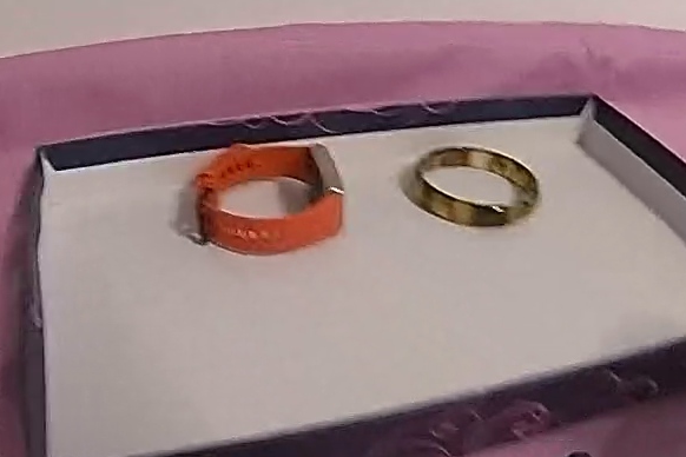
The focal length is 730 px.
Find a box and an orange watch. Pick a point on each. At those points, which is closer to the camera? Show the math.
Box: pixel (200, 375), depth ≈ 24.0 cm
Orange watch: pixel (246, 163), depth ≈ 33.2 cm
Compare the depths: 24.0 < 33.2
Closer to the camera: box
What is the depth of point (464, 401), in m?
0.198
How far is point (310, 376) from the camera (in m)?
0.243
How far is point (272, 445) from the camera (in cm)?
18.5
